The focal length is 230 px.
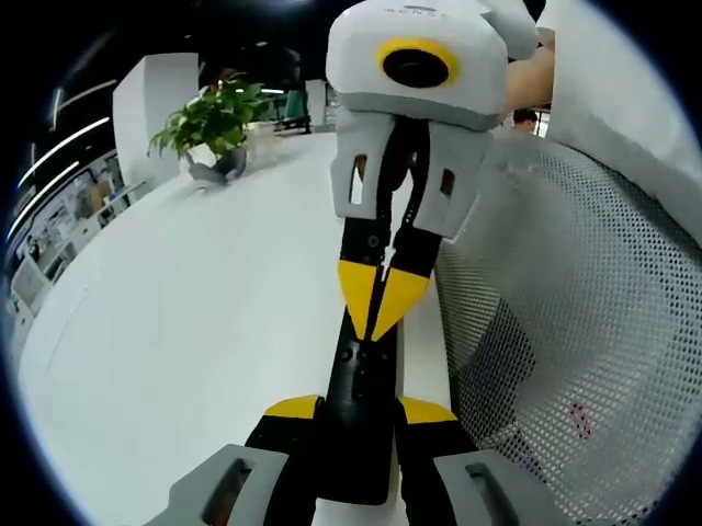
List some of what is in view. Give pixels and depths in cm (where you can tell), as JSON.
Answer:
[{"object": "white table", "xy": [197, 307], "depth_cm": 18.0}, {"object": "white pillar", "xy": [147, 93]}, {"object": "potted plant", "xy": [208, 121], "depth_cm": 39.5}]

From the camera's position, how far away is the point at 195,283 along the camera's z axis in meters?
0.205

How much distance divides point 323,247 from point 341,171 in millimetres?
145

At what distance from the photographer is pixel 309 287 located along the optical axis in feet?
0.659

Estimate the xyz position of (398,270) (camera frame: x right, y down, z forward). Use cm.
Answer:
(1.8, -0.6, 11.4)

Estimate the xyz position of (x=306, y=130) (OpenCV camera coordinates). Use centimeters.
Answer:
(-46.2, -123.5, 155.9)

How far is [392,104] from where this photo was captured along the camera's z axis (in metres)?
0.083

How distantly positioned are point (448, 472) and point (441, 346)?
11.0 centimetres

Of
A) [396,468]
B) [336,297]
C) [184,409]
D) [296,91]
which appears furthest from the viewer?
[296,91]

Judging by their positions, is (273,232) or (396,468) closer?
(396,468)

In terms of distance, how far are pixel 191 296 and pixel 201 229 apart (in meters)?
0.171

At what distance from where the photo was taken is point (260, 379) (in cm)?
13.4

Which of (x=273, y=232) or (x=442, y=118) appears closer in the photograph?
(x=442, y=118)

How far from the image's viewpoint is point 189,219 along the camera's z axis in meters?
0.338

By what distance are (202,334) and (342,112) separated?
0.630 ft

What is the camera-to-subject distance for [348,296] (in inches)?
4.83

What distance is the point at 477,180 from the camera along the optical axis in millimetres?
95

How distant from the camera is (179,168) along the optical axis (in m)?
0.829
